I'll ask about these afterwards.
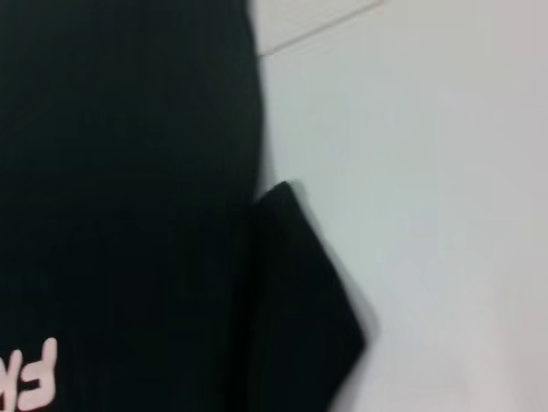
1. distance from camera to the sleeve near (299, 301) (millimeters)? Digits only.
296
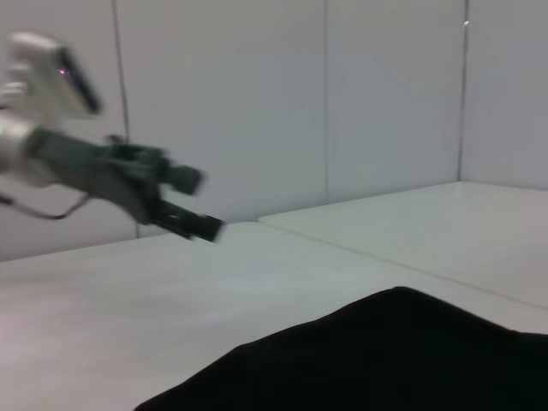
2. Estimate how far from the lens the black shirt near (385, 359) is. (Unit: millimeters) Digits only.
392
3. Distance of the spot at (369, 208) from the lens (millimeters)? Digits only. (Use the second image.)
994
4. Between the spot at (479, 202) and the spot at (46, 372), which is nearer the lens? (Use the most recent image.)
spot at (46, 372)
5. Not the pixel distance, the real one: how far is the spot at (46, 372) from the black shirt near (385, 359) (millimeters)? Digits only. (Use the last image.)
256
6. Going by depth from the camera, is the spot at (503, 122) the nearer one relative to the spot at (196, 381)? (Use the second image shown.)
no
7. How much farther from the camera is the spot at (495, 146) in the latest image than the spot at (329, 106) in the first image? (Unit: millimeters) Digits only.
838
